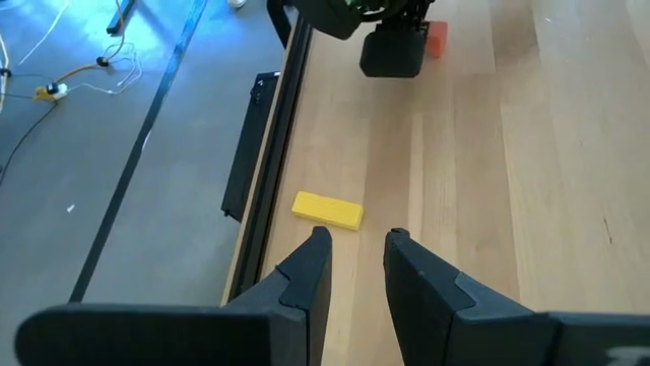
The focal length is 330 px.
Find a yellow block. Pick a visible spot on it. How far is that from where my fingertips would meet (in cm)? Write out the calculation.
Where the fingertips would meet: pixel (358, 244), depth ~ 11.0 cm
Yellow block: pixel (328, 209), depth ~ 34.3 cm
Ahead = object depth - fingertip depth = 34.3 - 11.0 = 23.3 cm
Right of the fingertips ~ -1.0 cm
Down from the fingertips ~ 0.5 cm
Straight-line distance = sqrt(ahead**2 + right**2 + down**2) = sqrt(23.3**2 + (-1.0)**2 + 0.5**2) = 23.3 cm
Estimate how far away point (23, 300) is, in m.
1.42
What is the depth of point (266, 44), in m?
1.83
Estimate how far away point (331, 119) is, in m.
0.41
